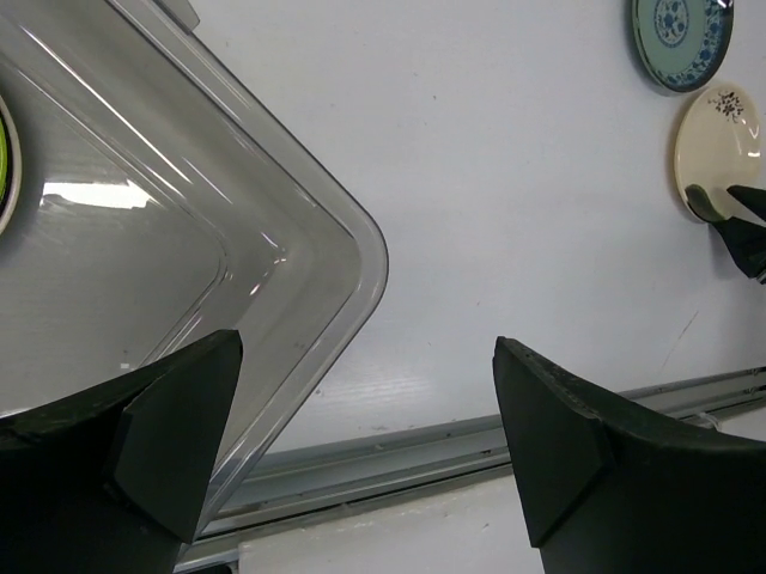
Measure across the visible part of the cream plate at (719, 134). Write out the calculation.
True size ≈ 12.7 cm
Edge pixels: (711, 198), (730, 84)
Size in the image = sqrt((730 - 711)^2 + (198 - 84)^2) = 116 px
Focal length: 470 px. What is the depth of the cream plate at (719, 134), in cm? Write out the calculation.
Distance from the camera = focal length * true size / size in the image = 470 * 12.7 / 116 = 51.5 cm
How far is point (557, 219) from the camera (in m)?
0.449
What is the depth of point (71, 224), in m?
0.282
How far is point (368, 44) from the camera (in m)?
0.346
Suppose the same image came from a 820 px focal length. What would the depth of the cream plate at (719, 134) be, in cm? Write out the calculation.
Distance from the camera = focal length * true size / size in the image = 820 * 12.7 / 116 = 89.8 cm
